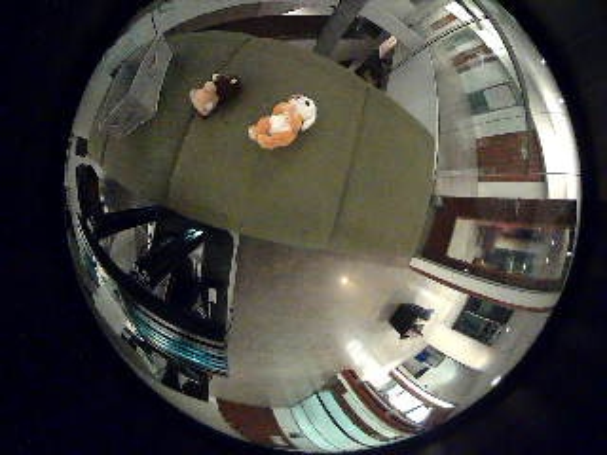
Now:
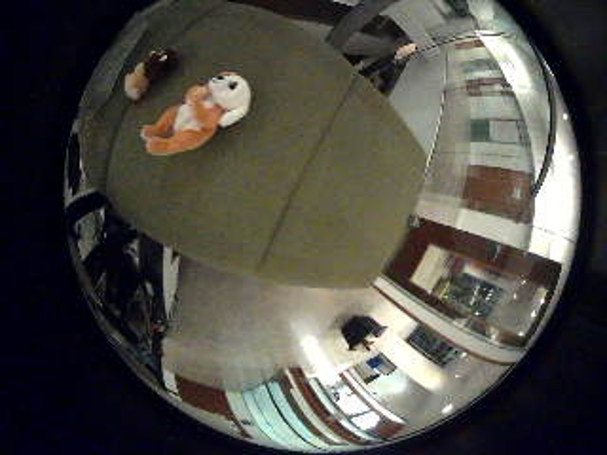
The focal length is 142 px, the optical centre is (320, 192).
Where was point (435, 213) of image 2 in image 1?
[454, 188]
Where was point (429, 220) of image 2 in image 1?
[451, 197]
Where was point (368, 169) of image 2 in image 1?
[393, 151]
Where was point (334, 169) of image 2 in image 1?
[371, 153]
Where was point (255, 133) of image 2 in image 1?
[318, 135]
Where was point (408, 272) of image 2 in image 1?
[443, 248]
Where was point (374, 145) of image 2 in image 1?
[392, 133]
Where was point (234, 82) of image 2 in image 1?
[306, 100]
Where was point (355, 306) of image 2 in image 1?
[400, 293]
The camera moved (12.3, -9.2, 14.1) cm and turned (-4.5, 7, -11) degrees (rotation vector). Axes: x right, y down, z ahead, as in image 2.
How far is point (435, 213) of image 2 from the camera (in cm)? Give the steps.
Same point in image 1: (454, 188)
Lens distortion: too large to triangulate
Estimated depth ≈ 134.2 cm
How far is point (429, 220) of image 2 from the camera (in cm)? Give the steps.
Same point in image 1: (451, 197)
Lens distortion: too large to triangulate
Estimated depth ≈ 129.3 cm
